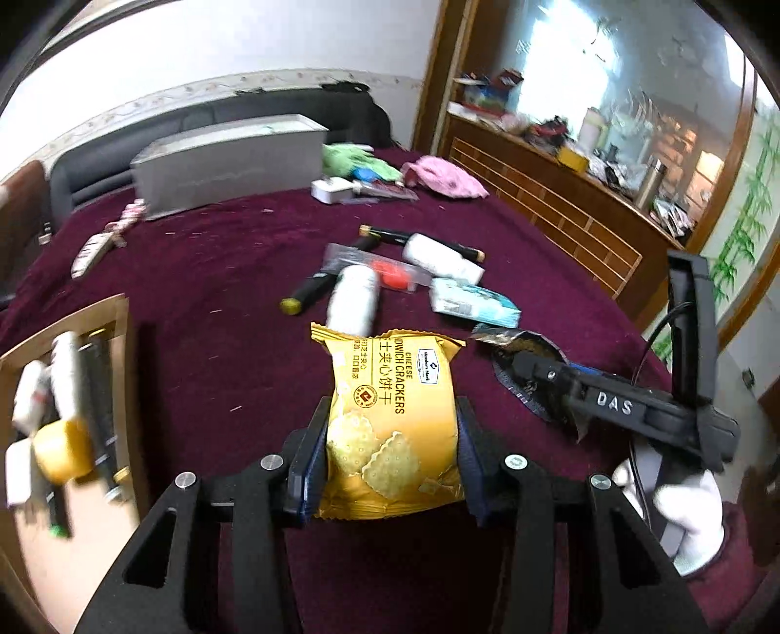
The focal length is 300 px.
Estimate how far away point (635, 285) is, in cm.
70.1
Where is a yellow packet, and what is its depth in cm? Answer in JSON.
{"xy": [391, 425], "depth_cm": 9.4}
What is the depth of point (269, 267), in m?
0.285
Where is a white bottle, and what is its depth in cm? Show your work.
Position in the image: (423, 251)
Endpoints: (406, 243), (478, 281)
Size in pixels = sqrt((478 - 406)^2 + (281 - 243)^2) = 81 px
Real size ≈ 8.5 cm
Depth = focal length * real size / size in pixels = 300 * 8.5 / 81 = 31.5 cm
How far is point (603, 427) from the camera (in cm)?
21.5
